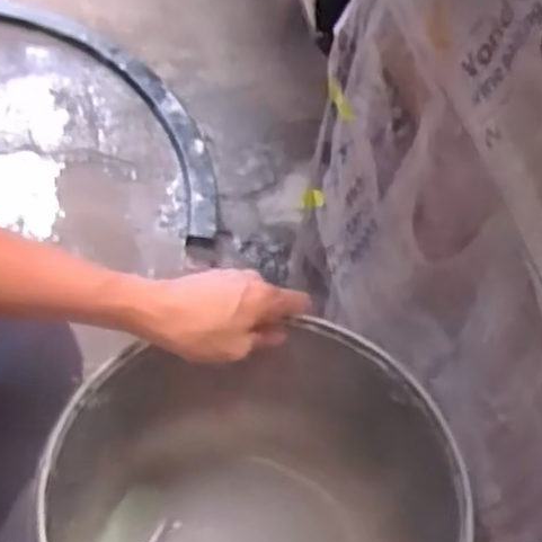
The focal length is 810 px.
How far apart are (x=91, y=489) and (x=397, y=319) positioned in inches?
11.99

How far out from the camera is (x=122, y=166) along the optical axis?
1.199 metres

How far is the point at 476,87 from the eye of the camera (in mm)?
552

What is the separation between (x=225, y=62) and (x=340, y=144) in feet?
2.005

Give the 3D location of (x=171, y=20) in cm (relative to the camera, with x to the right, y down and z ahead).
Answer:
(-17.8, -45.0, 144.6)

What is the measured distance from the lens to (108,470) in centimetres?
70.9

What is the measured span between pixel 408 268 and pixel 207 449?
0.276 meters

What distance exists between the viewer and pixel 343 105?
78.0cm

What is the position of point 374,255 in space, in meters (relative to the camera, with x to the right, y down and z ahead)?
(0.097, -0.015, 0.755)

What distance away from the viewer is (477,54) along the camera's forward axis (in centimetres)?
54.7

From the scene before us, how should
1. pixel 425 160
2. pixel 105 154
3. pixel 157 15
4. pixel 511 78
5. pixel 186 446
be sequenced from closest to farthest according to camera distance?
pixel 511 78 → pixel 425 160 → pixel 186 446 → pixel 105 154 → pixel 157 15

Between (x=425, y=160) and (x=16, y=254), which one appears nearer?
(x=16, y=254)

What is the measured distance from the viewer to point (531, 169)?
19.88 inches

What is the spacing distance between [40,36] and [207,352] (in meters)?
0.897

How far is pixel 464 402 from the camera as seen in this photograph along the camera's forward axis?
0.635 m

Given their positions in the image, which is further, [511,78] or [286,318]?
[286,318]

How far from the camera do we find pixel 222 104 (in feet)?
4.210

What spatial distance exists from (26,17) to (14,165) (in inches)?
12.14

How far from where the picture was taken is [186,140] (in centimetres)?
122.0

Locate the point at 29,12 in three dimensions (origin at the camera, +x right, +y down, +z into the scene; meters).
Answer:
(-0.396, -0.425, 1.326)

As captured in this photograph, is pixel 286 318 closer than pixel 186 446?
Yes

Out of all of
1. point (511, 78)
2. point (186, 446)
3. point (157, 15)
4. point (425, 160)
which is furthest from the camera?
point (157, 15)

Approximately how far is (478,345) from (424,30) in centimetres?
24.5
